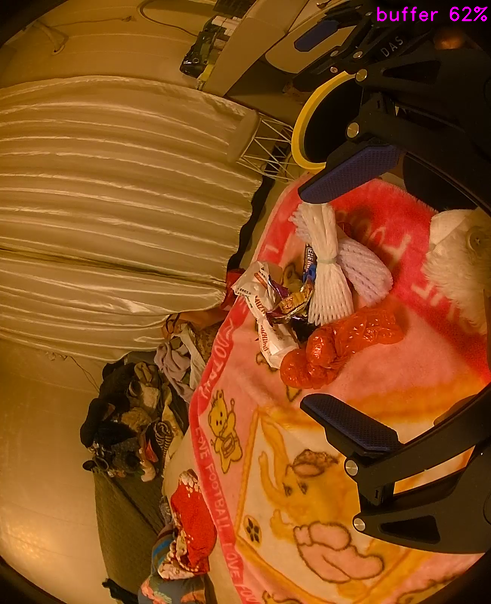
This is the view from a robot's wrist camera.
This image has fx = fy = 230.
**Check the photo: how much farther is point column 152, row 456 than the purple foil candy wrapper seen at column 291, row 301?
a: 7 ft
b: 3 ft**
b

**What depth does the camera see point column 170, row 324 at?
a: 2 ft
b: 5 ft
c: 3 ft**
b

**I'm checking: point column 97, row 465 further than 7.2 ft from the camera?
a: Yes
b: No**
b

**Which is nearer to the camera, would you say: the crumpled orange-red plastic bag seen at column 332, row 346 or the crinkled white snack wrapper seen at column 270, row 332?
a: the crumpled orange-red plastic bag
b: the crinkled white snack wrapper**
a

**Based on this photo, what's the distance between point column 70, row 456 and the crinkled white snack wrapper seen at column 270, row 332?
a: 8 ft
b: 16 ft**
a

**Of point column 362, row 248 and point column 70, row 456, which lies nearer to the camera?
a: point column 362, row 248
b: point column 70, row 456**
a

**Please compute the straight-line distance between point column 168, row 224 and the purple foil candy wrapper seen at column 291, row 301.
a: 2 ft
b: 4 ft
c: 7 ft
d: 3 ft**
b

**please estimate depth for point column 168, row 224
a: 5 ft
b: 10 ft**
a

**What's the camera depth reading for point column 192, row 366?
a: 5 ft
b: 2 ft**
a

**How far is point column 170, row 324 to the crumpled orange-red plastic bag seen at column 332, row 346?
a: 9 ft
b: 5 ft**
b

